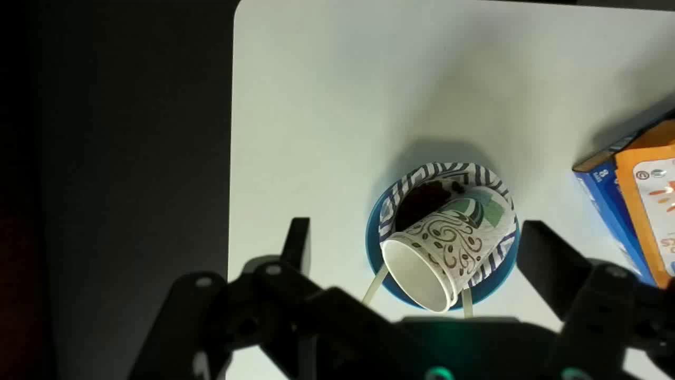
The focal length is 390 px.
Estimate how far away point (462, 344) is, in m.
0.09
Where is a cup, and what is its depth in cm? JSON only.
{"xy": [434, 254], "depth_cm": 35.2}
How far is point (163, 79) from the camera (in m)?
0.74
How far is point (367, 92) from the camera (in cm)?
49.3
